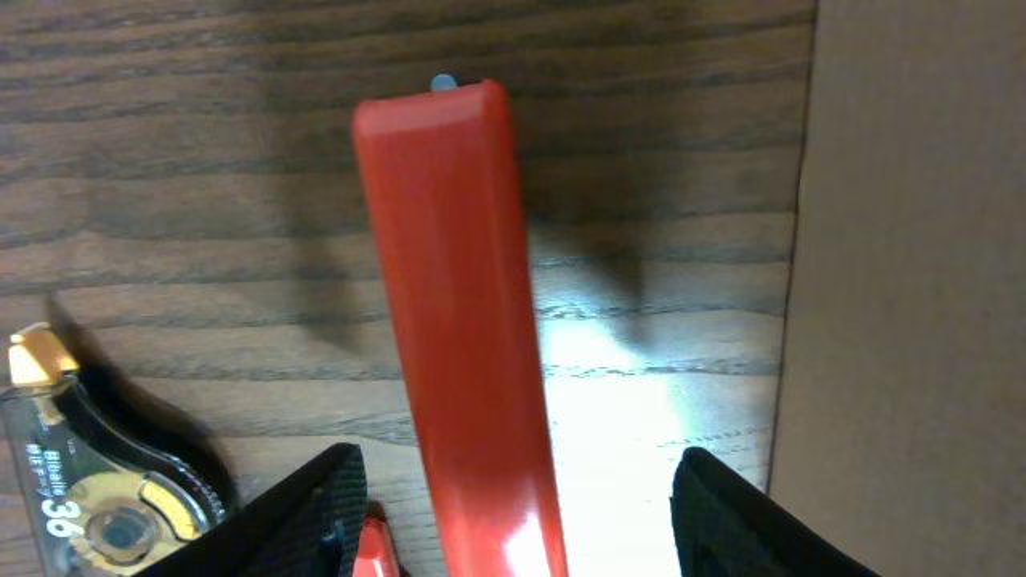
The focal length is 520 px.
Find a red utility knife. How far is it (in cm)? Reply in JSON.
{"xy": [436, 153], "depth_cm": 6.7}
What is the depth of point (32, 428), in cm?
10.5
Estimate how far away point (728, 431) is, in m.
0.121
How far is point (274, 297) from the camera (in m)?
0.109
